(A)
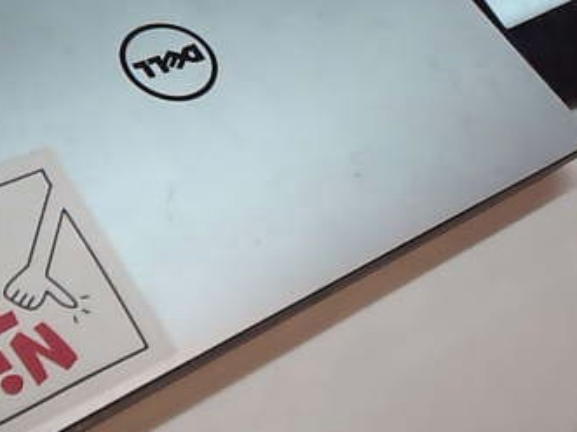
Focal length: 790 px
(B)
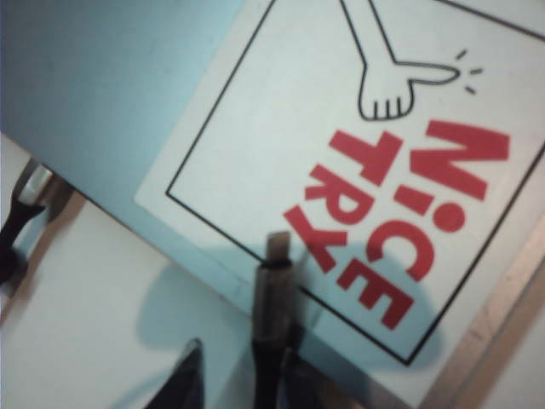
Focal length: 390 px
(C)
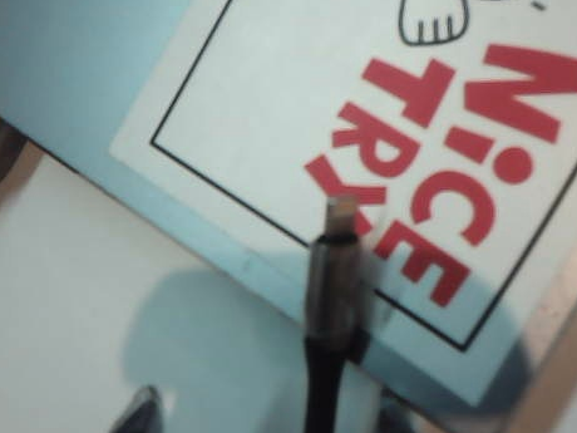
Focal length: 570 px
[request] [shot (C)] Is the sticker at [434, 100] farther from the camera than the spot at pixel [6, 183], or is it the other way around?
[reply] spot at pixel [6, 183]
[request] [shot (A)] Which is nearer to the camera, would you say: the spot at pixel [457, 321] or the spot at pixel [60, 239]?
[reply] spot at pixel [60, 239]
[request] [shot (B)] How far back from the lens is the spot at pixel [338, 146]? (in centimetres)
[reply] 9.6
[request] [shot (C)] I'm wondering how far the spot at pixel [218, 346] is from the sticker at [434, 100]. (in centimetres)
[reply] 7.6
